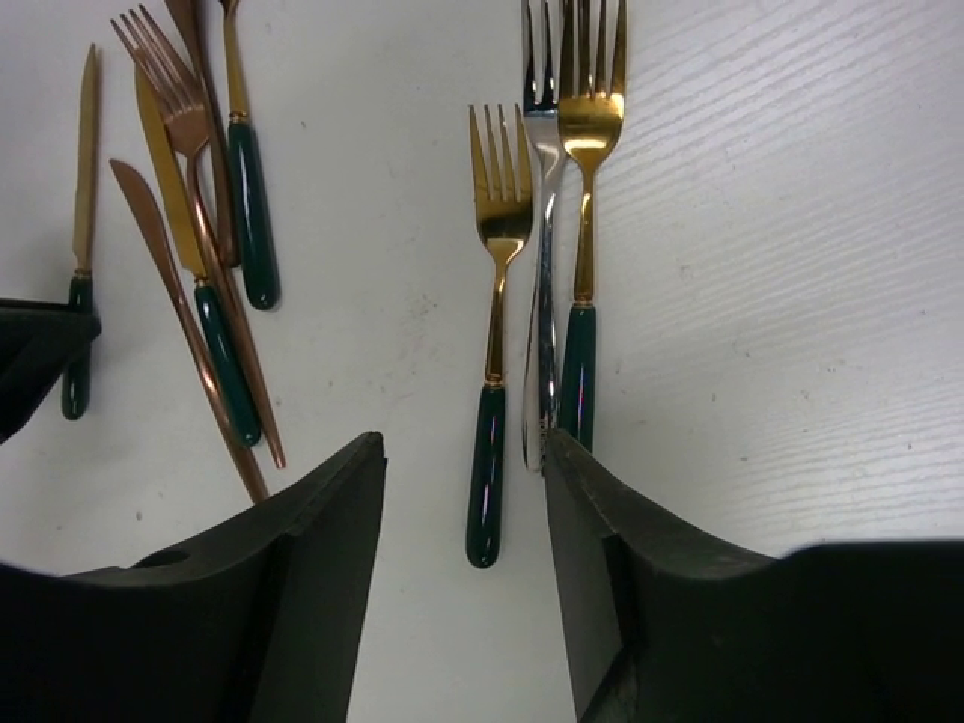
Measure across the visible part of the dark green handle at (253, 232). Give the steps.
Physical size ≈ 8.6 cm
Edge pixels: (236, 120), (265, 309)
Size in pixels = √((265 - 236)² + (309 - 120)²) = 191 px
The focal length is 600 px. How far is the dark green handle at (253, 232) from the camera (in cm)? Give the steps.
Distance from the camera = focal length · physical size / size in pixels = 600 · 8.6 / 191 = 27.0 cm
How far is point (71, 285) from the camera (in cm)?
32.0
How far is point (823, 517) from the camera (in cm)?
22.2
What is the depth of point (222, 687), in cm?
6.3
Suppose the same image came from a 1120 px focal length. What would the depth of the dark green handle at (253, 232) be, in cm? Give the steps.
Distance from the camera = focal length · physical size / size in pixels = 1120 · 8.6 / 191 = 50.4 cm
